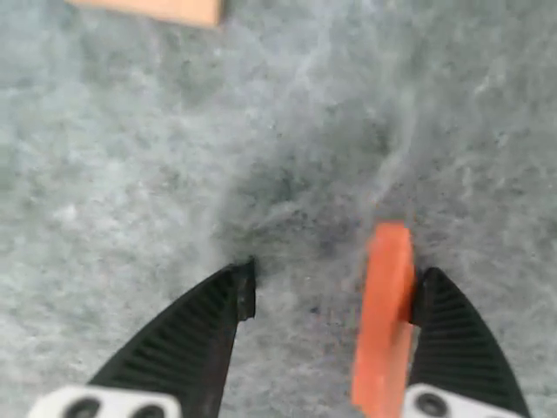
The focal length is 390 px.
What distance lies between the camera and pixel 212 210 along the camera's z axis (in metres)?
0.113

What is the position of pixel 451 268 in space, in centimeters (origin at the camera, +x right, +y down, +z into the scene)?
(5.0, 1.8, 11.9)

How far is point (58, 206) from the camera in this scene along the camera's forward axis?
11.3 cm

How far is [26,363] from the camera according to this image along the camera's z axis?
0.132 metres

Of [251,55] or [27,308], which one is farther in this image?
[27,308]

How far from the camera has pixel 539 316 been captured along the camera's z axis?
126mm

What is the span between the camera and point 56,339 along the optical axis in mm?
129

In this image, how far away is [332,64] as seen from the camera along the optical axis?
0.099 metres

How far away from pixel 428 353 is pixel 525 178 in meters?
0.058

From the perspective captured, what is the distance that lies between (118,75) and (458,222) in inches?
3.97

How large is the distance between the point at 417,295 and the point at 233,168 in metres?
0.065

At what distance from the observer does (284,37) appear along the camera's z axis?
0.097 meters

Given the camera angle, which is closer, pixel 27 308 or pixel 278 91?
pixel 278 91

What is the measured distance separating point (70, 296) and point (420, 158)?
0.113 meters

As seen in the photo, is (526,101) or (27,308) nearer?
(526,101)

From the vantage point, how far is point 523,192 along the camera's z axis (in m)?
0.111

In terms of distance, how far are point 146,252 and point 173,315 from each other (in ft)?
0.096

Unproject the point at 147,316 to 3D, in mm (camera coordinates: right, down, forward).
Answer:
(-45, 34, 126)

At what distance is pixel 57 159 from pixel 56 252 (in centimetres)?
2.9

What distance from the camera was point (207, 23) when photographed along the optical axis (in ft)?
0.295

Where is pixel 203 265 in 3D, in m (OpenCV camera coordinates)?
(-0.025, 0.017, 0.119)
